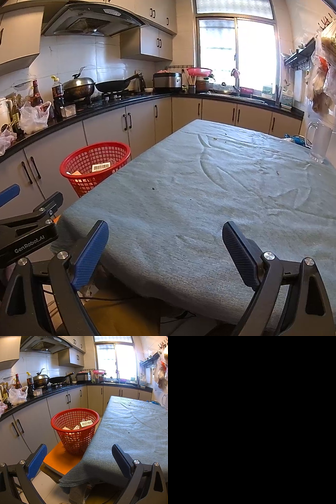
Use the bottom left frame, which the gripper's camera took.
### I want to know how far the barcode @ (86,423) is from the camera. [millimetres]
297 millimetres.

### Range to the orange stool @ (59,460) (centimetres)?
34.7 centimetres.

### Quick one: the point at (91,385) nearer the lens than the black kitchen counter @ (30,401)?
No.

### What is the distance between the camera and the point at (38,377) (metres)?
0.803 metres.

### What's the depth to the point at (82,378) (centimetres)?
158.8 centimetres.

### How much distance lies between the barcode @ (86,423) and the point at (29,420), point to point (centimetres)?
56.0 centimetres.

